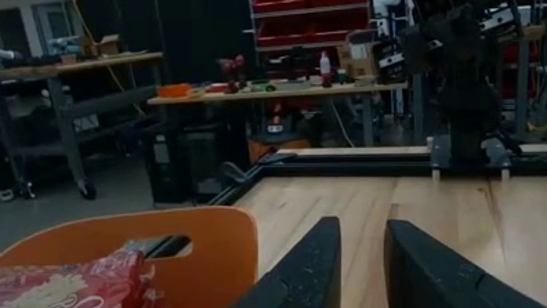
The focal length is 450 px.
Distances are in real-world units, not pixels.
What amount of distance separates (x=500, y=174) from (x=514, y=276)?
299mm

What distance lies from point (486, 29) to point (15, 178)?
3971 mm

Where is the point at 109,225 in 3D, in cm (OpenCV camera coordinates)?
(-13.6, 6.1, 39.3)

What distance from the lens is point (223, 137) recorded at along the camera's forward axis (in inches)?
116.22

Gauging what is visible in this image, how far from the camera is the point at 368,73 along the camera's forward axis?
2.798 meters

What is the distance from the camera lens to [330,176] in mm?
785

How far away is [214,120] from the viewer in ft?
9.991

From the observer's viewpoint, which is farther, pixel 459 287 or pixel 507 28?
pixel 507 28

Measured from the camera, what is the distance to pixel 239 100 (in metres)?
2.839

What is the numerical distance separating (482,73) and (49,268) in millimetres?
587

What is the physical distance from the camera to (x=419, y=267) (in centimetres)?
7.6

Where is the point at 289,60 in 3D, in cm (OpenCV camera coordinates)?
(12.5, -68.8, 330.8)

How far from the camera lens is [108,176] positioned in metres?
4.063

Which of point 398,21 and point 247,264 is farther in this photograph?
point 398,21

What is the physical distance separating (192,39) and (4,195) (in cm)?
200.6

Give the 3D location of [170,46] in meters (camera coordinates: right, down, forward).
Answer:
(-0.934, -0.993, 4.290)

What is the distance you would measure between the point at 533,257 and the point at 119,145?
403.0 centimetres

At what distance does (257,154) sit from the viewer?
2.880m

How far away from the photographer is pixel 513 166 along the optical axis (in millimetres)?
666

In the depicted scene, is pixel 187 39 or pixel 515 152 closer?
pixel 515 152

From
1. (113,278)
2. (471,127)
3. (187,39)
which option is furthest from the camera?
(187,39)

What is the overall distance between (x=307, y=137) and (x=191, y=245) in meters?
2.558

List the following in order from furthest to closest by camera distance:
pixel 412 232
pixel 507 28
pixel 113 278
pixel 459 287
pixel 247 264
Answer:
pixel 507 28
pixel 247 264
pixel 113 278
pixel 412 232
pixel 459 287
